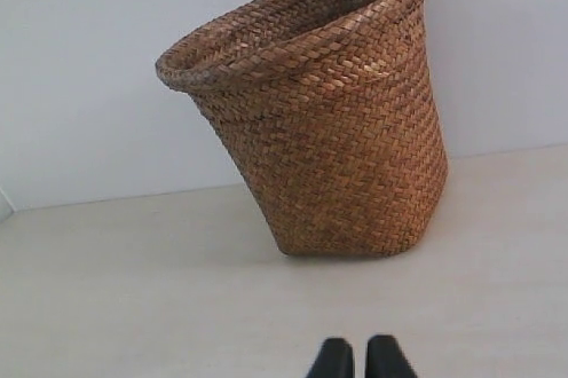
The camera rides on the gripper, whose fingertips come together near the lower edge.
from the fingertips, is the wicker basket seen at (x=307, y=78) under 140 mm away
(Y/N)
Answer: N
